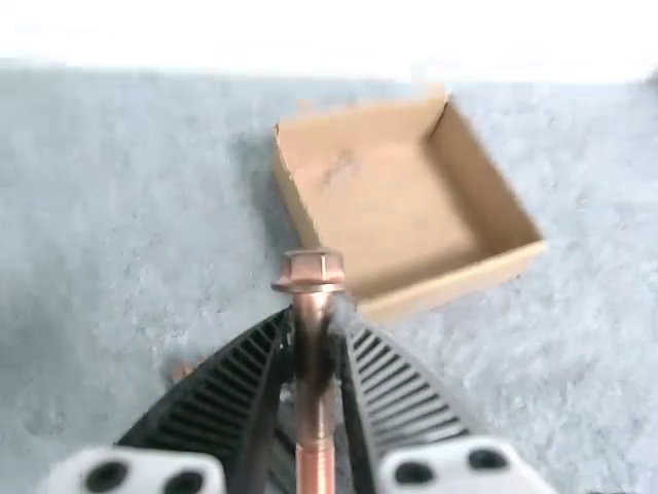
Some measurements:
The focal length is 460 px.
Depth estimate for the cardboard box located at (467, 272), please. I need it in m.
0.308
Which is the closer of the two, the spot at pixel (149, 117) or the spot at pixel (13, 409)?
spot at pixel (13, 409)
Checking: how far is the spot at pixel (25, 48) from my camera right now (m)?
0.396
